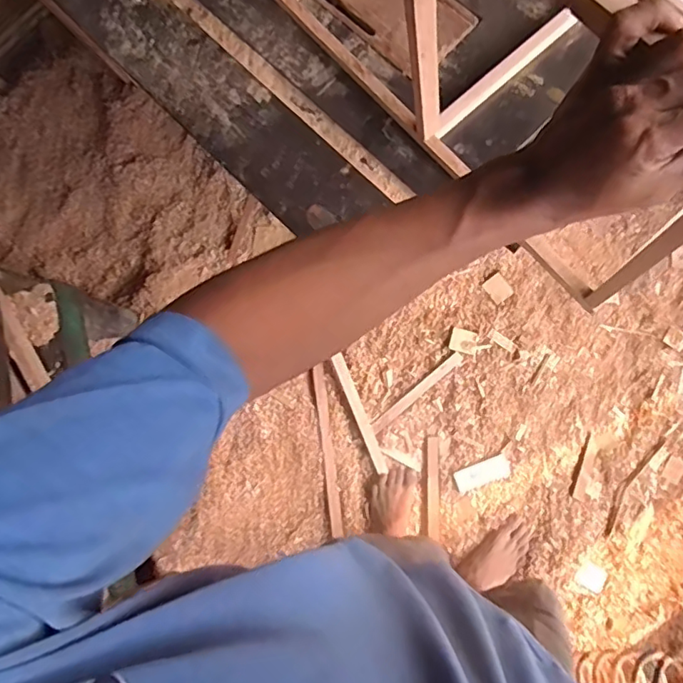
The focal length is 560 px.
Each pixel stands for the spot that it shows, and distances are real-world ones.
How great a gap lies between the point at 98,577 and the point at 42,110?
176.1 centimetres

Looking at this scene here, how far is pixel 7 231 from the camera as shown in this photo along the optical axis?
1609 mm

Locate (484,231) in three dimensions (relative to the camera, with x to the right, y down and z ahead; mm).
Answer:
(85, -65, 316)

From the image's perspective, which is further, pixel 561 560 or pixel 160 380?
pixel 561 560

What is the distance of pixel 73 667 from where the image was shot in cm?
24.4

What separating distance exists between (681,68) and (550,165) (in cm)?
8.2

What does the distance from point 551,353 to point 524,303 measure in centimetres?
13.6

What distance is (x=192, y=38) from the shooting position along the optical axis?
774mm

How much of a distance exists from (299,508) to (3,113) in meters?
1.38

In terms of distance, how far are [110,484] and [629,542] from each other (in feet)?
4.20

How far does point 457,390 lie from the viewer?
1337 millimetres

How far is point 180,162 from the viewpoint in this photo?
5.182ft

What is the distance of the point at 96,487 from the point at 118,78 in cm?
166.7

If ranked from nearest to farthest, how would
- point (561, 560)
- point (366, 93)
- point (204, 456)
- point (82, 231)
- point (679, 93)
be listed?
point (679, 93) < point (204, 456) < point (366, 93) < point (561, 560) < point (82, 231)

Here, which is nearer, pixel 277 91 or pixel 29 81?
pixel 277 91

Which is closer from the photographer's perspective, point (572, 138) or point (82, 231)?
point (572, 138)

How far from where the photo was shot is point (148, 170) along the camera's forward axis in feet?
5.13

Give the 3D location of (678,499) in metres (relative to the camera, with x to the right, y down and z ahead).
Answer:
(0.763, 0.355, 1.226)

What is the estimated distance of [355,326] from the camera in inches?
12.93

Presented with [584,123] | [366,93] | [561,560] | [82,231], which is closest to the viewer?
[584,123]

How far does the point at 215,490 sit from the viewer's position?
128.4 cm

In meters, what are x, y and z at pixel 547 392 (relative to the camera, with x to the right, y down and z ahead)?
(0.494, 0.119, 1.305)

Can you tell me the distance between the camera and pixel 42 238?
1.59 meters
